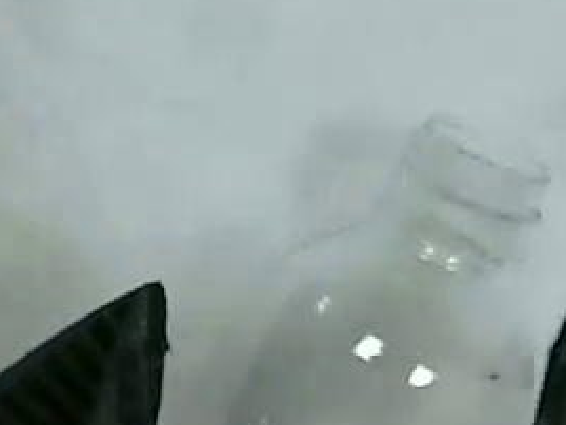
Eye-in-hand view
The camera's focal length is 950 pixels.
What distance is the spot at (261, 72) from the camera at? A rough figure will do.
around 149 mm

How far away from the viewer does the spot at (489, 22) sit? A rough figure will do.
around 142 mm

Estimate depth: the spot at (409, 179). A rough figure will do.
around 150 mm

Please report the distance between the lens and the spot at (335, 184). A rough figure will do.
around 152 mm

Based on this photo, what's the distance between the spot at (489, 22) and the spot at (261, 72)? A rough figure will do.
around 35 mm

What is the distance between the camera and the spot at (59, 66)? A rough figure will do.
around 154 mm

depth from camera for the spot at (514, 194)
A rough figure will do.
around 148 mm

